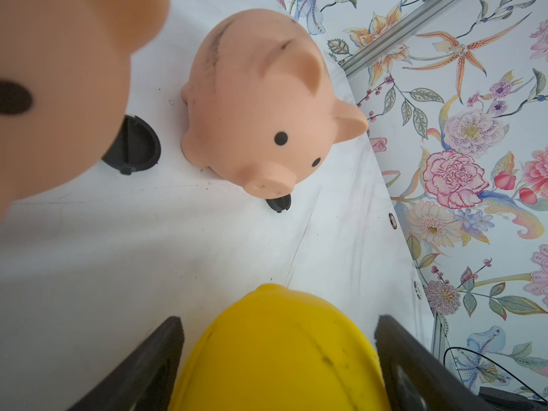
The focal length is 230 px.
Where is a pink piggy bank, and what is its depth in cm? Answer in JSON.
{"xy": [270, 117], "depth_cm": 12.2}
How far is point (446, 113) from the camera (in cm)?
62.0
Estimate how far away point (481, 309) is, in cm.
60.5
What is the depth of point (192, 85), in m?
0.142
